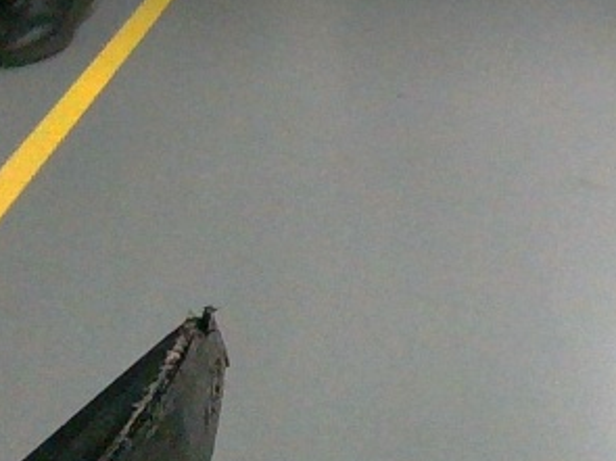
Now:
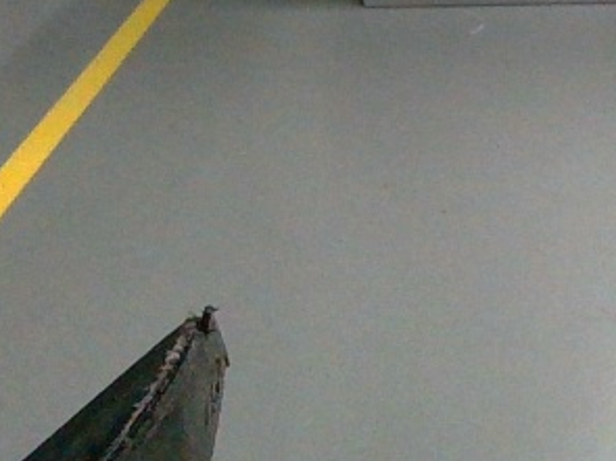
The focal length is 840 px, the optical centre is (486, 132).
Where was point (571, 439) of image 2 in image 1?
[557, 268]
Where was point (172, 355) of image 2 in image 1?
on the gripper
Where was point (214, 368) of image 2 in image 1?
on the gripper
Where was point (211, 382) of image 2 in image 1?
on the gripper
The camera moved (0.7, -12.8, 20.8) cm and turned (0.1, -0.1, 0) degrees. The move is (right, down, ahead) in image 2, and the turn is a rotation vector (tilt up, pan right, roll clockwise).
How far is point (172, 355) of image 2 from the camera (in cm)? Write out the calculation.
In image 1: it moves with the camera, so can't triangulate
Depth by eye ≈ 8.9 cm
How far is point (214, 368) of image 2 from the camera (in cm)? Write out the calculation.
In image 1: it moves with the camera, so can't triangulate
Depth by eye ≈ 9.8 cm
